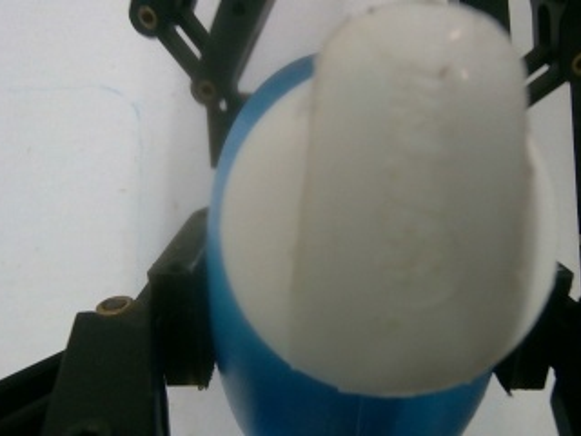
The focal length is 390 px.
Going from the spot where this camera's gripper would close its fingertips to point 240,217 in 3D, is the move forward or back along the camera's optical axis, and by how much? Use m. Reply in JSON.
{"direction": "back", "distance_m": 0.043}

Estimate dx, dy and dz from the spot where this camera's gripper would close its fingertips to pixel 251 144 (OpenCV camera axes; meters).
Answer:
(-0.021, -0.020, -0.040)

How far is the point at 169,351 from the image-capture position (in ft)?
0.263

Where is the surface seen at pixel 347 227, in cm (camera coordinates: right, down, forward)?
(0.9, 0.2, 6.0)

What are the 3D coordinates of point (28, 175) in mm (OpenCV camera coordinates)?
(-188, -31, 283)

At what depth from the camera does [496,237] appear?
0.201ft

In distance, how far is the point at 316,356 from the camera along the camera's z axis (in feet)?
0.213

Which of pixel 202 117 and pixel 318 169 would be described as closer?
pixel 318 169

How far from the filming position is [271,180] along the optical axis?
2.64 inches

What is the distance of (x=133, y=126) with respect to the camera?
282mm

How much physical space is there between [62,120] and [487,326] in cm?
30.9

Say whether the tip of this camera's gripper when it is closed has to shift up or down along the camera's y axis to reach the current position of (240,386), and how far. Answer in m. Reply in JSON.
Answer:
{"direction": "down", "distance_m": 0.028}

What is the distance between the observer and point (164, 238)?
27.4cm

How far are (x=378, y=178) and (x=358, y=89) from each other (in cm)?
1.4

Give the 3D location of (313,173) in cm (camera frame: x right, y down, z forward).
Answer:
(0.4, -0.7, 6.1)

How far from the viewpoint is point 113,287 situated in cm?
27.3

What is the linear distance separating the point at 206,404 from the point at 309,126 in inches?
9.88

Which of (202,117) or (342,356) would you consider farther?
(202,117)

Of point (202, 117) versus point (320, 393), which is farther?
point (202, 117)

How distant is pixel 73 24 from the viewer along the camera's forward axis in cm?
29.2

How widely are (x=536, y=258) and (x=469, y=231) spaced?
0.015 meters

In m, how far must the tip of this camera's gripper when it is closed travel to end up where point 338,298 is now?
0.050

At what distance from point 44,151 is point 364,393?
0.299 meters

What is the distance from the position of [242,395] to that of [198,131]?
22.8 cm

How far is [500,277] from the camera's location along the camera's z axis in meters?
0.062
